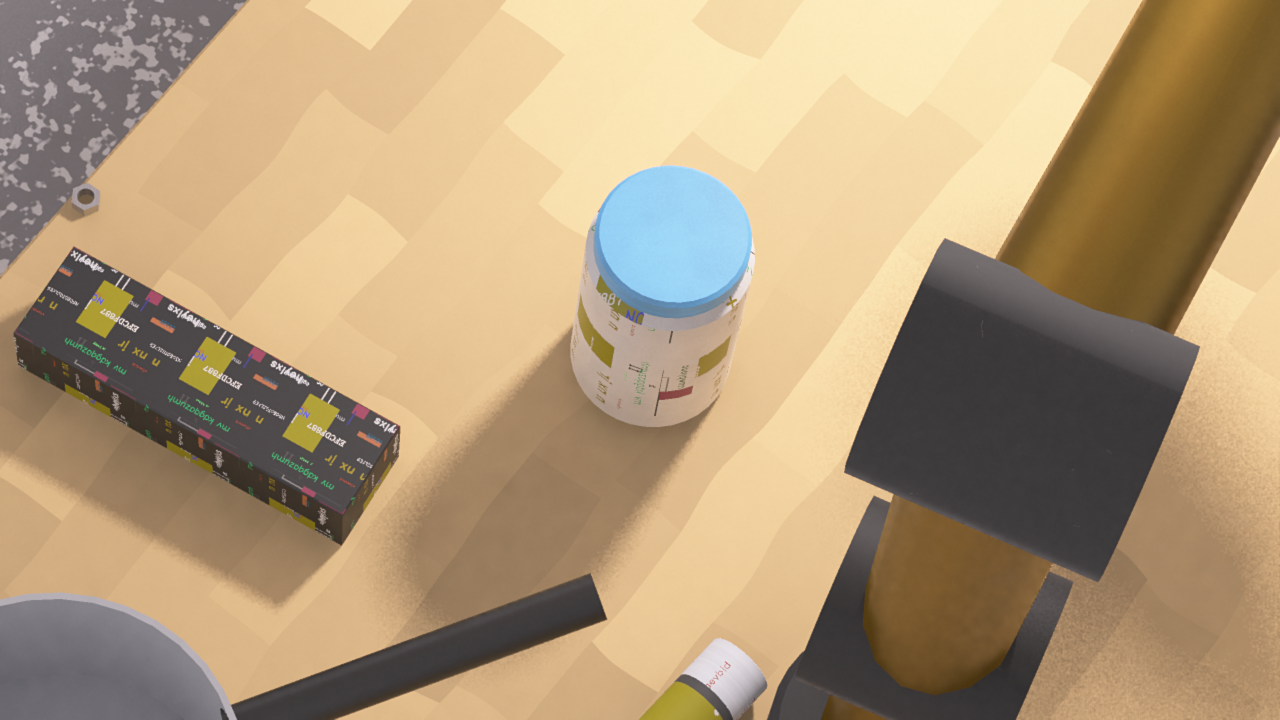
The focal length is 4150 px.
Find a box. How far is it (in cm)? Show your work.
Location: (207, 395)
Endpoints: (36, 300), (377, 489)
Span in pixels = sqrt((377 - 36)^2 + (489 - 300)^2) = 390 px
Physical span ≈ 18.2 cm
Distance from the camera = focal length * physical span / span in pixels = 4150 * 18.2 / 390 = 193.7 cm
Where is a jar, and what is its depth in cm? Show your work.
Location: (661, 296)
Endpoints: (580, 282), (743, 309)
Span in pixels = sqrt((743 - 580)^2 + (309 - 282)^2) = 165 px
Physical span ≈ 7.5 cm
Distance from the camera = focal length * physical span / span in pixels = 4150 * 7.5 / 165 = 188.6 cm
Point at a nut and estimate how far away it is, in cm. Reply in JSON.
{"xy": [86, 191], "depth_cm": 199.9}
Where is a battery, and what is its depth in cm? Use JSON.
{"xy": [711, 687], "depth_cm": 189.1}
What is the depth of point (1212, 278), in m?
2.030
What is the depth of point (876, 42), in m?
2.069
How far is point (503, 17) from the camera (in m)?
2.058
